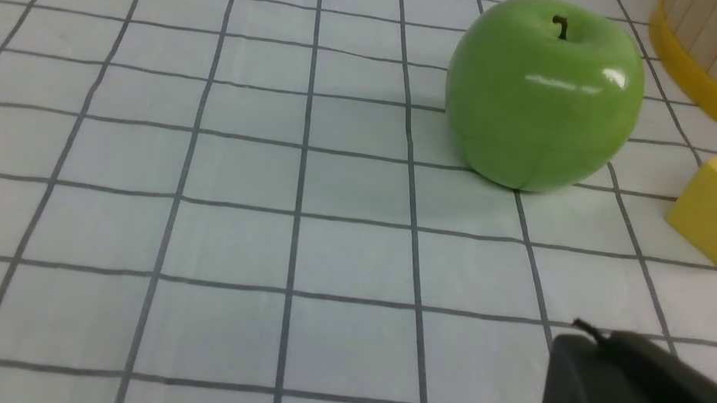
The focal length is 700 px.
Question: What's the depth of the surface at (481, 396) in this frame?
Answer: approximately 24.5 centimetres

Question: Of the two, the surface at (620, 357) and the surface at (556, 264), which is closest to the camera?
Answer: the surface at (620, 357)

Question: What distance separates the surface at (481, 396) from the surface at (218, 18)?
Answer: approximately 24.2 centimetres

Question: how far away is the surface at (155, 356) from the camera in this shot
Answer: approximately 23.0 centimetres

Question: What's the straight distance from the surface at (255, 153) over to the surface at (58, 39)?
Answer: approximately 12.1 centimetres

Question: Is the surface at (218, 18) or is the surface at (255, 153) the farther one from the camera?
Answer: the surface at (218, 18)

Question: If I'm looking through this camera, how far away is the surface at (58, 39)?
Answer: approximately 33.8 centimetres

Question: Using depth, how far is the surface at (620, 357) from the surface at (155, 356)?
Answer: approximately 16.6 centimetres

